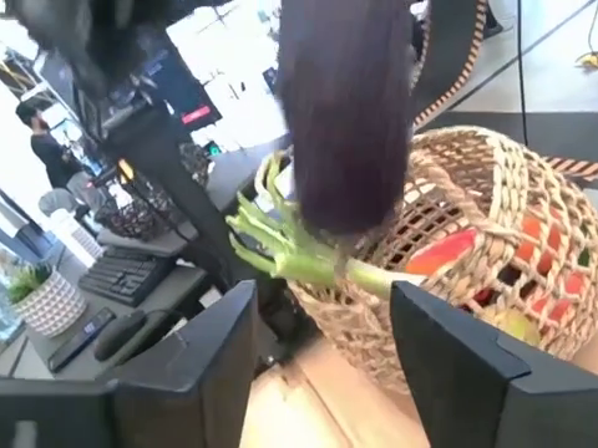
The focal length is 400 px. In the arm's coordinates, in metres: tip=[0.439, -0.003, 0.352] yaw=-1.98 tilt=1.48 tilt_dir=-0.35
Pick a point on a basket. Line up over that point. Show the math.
Basket: at (493, 237)
Going straight down, the gripper lands: below the picture
Error right in the picture ≈ 0.085 m
Error up in the picture ≈ 0.189 m
Picture right, in the arm's axes = (cos(yaw), sin(yaw)) = (cos(-1.98), sin(-1.98)) = (-0.398, -0.917)
Picture up, in the arm's axes = (-sin(yaw), cos(yaw)) = (0.917, -0.398)
Move = error right × picture right + error up × picture up = 0.085 × (-0.398, -0.917) + 0.189 × (0.917, -0.398) = (0.139, -0.153) m
New position = tip + move = (0.439, -0.003) + (0.139, -0.153) = (0.578, -0.156) m
Distance to move = √(0.139² + (-0.153)²) = 0.207 m
Lined up before moving (within 0.02 m)? 0.207 ≥ 0.02, so no
